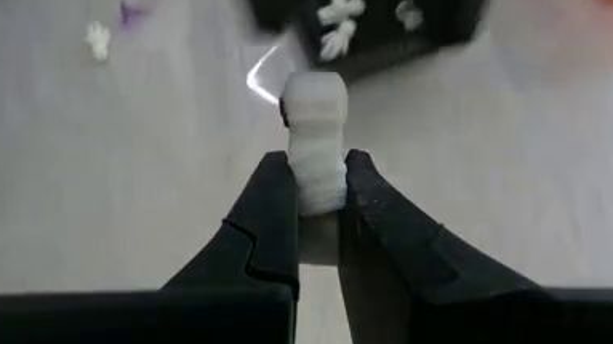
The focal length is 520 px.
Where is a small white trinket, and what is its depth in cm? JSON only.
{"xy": [314, 128], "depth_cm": 9.5}
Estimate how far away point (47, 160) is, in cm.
38.1
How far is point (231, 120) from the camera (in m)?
0.371
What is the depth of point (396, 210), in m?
0.082
